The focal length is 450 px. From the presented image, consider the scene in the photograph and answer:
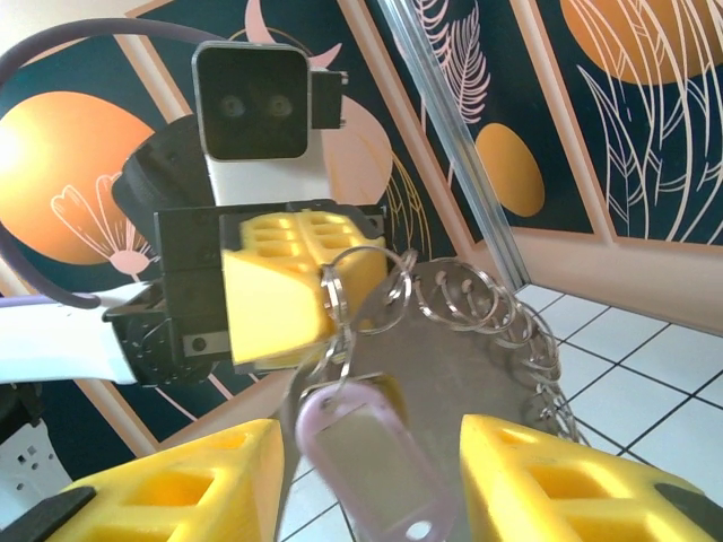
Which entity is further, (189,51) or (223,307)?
(189,51)

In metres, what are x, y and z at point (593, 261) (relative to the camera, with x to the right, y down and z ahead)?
(0.371, -0.023, 0.708)

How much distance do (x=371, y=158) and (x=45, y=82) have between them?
51.5cm

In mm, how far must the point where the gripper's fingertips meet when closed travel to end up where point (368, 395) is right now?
14

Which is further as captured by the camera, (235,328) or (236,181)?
(236,181)

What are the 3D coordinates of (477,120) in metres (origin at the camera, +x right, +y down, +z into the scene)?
(0.204, -0.273, 0.782)

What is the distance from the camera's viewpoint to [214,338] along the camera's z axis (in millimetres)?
188

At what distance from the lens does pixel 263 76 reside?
16.4 centimetres

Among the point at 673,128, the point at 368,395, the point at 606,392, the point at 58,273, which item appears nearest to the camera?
the point at 368,395

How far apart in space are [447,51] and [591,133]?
29.9 centimetres

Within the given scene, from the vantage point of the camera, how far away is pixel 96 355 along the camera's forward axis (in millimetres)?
300

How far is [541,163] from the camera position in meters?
0.694

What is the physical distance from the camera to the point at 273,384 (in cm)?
82.2

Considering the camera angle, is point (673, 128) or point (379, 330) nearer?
point (379, 330)

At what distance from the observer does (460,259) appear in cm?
90.0

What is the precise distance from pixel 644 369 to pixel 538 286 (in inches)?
12.51

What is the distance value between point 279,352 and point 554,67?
1.971ft

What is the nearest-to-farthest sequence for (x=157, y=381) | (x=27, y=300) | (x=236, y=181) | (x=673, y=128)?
(x=236, y=181) < (x=157, y=381) < (x=27, y=300) < (x=673, y=128)

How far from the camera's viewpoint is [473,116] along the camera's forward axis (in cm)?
78.6

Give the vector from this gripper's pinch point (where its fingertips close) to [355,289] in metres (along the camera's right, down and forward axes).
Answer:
(-0.004, -0.031, 0.026)

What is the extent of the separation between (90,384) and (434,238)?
660mm

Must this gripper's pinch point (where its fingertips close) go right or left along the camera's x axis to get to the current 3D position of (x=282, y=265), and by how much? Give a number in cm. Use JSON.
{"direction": "left", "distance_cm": 2.4}

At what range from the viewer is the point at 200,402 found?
792 millimetres

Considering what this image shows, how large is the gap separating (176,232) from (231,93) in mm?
56

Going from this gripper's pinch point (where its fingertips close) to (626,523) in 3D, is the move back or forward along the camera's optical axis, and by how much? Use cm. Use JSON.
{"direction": "back", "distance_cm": 3.6}

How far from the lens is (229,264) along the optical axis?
0.419 ft

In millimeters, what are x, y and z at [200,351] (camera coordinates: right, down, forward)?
(-68, 32, 188)
